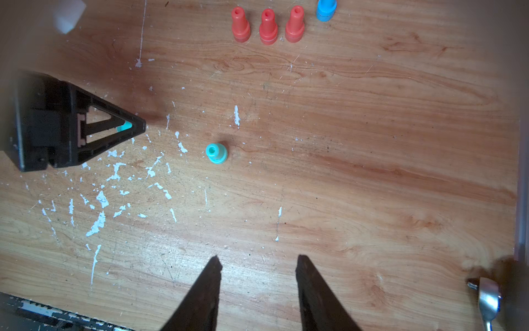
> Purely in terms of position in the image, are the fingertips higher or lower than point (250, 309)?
higher
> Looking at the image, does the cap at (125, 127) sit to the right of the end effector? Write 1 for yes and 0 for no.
0
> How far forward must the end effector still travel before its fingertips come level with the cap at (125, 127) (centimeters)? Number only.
17.3
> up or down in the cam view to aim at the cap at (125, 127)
up
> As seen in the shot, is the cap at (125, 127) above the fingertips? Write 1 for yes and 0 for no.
1
